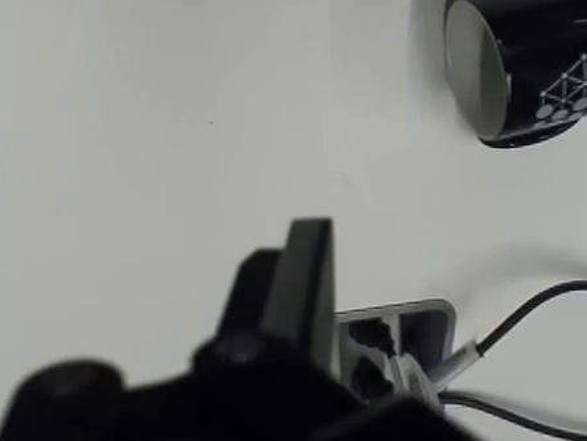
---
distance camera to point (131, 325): 23 in
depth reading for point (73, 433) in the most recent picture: 4 in
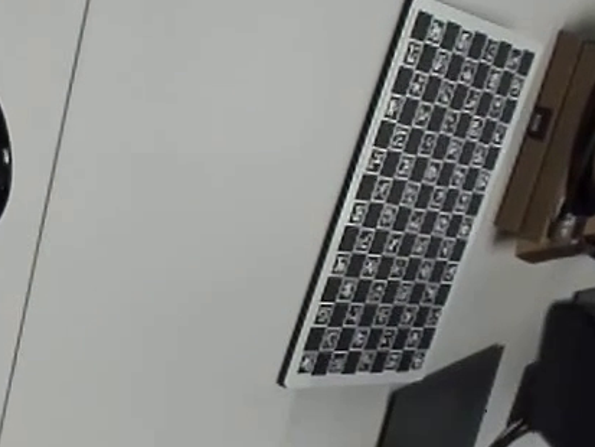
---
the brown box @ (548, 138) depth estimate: 39 in
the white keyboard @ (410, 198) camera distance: 33 in
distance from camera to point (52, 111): 20 in
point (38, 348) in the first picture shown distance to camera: 23 in
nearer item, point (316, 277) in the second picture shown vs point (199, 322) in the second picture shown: point (199, 322) in the second picture shown
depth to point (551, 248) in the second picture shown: 43 in
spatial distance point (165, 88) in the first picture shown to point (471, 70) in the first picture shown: 7 in
